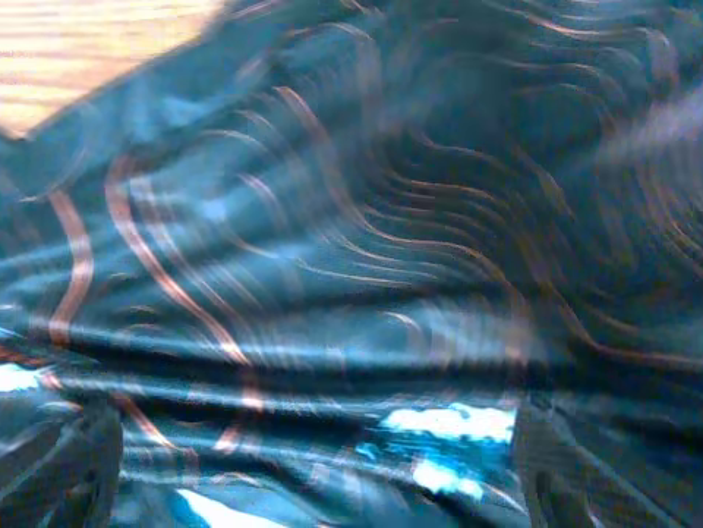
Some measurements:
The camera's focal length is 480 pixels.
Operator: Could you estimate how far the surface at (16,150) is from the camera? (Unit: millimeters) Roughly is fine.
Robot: 256 mm
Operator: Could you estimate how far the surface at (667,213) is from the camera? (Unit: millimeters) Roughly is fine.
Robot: 258 mm
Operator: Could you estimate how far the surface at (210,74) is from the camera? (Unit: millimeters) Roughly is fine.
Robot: 263 mm
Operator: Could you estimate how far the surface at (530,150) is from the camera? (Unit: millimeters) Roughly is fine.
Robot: 261 mm
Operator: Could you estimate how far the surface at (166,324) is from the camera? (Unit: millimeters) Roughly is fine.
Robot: 247 mm
